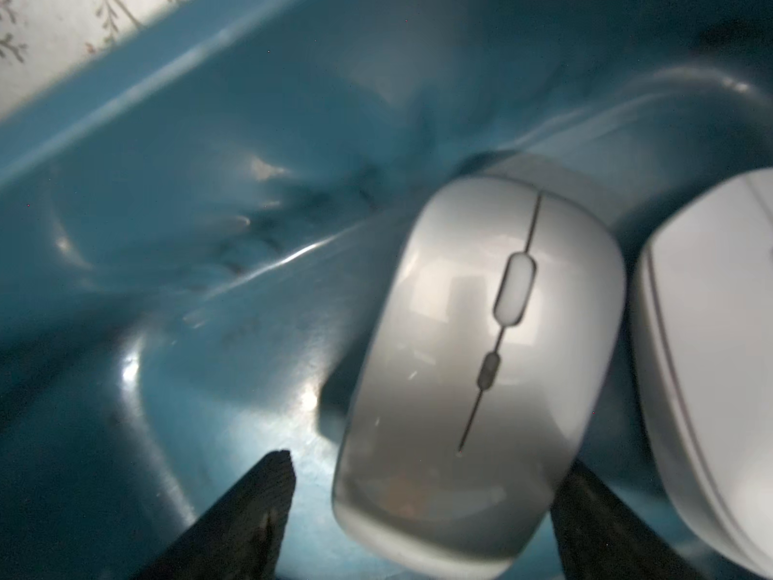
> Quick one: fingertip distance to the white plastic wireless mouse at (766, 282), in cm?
Roughly 9.2 centimetres.
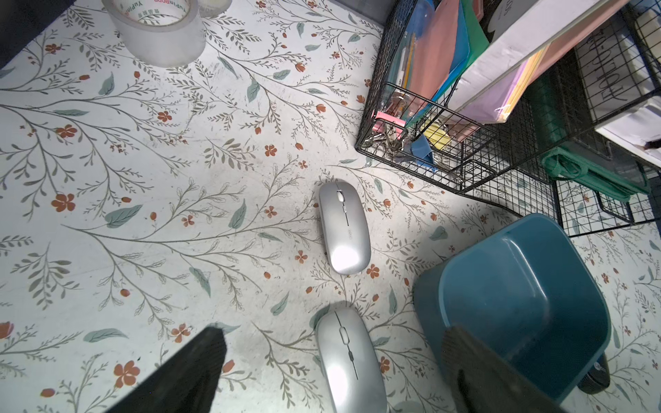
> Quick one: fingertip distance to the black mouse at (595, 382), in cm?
Roughly 44.6 centimetres.
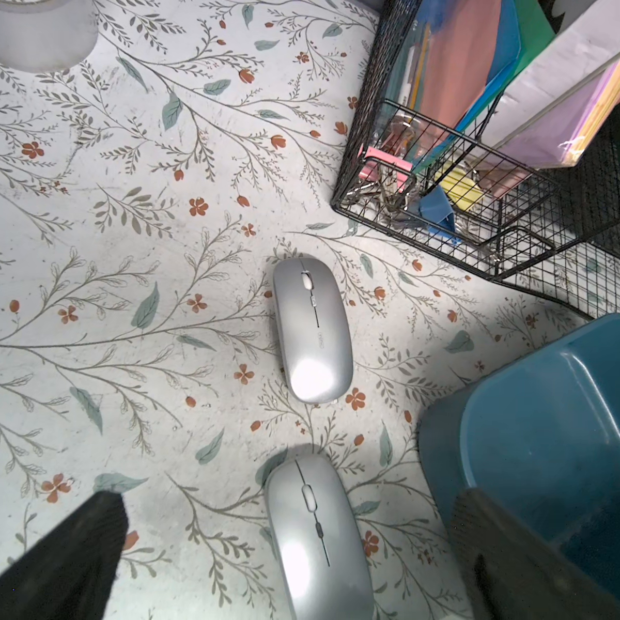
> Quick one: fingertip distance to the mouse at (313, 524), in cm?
Roughly 15.3 centimetres.
